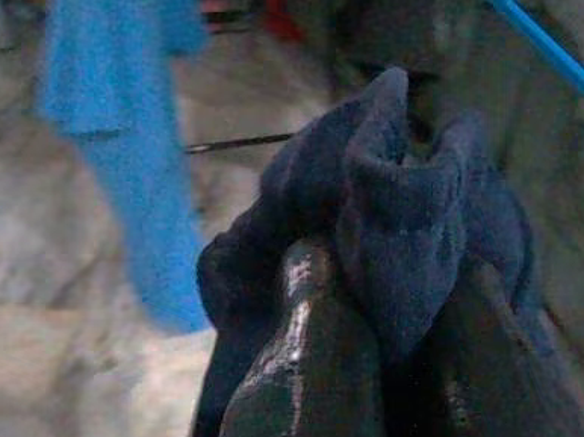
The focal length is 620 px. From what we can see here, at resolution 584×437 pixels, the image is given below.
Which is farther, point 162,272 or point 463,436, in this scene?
point 162,272

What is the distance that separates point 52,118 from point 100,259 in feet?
1.450

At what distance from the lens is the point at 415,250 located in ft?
0.216

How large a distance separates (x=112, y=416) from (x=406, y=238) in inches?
36.79

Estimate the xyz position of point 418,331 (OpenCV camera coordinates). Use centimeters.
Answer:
(1.4, 1.2, 6.6)

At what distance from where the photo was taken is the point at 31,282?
3.592 ft

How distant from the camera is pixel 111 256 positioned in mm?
1157

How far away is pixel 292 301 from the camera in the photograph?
68 mm

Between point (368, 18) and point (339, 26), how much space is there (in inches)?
1.73

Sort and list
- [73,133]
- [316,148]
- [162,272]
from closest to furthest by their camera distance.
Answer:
[316,148], [73,133], [162,272]

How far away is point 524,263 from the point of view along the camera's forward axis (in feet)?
0.320

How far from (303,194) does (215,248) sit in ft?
0.088

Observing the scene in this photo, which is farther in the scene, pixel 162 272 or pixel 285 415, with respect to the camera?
pixel 162 272

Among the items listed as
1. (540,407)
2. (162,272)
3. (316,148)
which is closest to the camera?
(540,407)

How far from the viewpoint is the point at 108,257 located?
1.153 m

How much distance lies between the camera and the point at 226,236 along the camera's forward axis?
0.382ft

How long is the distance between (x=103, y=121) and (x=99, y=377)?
0.405 m

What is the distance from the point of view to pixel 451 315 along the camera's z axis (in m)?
0.066

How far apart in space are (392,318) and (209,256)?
0.189 feet

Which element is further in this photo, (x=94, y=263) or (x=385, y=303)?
(x=94, y=263)

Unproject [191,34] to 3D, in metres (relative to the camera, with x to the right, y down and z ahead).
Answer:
(-0.145, -0.269, 0.914)

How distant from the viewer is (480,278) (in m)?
0.071

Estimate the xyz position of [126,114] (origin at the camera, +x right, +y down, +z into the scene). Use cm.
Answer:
(-21.2, -13.4, 81.3)
